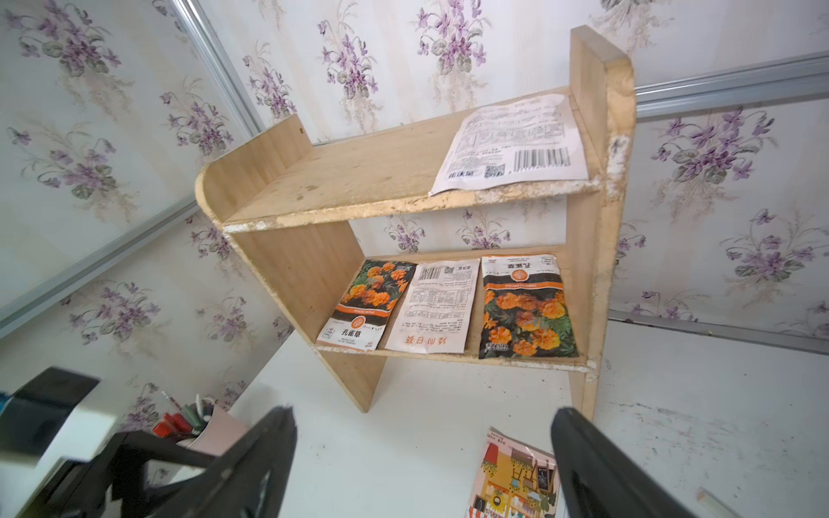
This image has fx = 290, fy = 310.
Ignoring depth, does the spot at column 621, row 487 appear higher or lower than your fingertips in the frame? The spot at column 621, row 487 is lower in the frame.
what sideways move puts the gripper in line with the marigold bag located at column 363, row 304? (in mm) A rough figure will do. Maybe 93 mm to the left.
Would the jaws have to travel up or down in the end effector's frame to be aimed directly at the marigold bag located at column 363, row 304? In the gripper frame, pointing straight at the marigold bag located at column 363, row 304 requires the gripper to move down.
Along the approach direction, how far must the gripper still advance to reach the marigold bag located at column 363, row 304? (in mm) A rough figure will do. About 335 mm, forward only.
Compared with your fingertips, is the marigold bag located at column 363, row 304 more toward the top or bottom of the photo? The marigold bag located at column 363, row 304 is nearer the top of the photo than the fingertips.
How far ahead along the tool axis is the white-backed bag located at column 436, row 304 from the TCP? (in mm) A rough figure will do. Roughly 298 mm.
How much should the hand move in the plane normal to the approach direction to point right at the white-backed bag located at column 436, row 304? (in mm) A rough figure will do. It's 25 mm to the right and 166 mm down.
